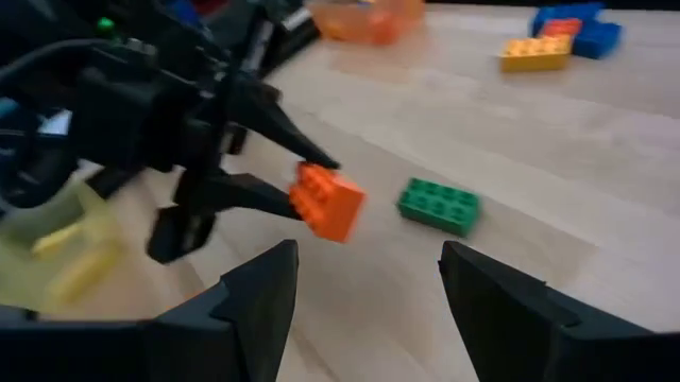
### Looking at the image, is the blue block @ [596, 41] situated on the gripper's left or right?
right

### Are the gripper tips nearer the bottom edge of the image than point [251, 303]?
no

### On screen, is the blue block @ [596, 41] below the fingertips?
no

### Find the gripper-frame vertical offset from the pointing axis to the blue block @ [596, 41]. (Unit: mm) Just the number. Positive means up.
78

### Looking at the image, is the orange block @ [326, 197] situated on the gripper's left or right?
left

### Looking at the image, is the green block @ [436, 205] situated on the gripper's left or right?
right

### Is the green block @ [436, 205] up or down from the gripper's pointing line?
down

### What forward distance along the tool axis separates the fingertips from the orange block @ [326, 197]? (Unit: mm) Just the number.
81

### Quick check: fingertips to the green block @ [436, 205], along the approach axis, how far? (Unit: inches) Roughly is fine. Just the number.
7

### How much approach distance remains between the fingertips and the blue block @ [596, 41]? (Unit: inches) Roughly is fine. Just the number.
11

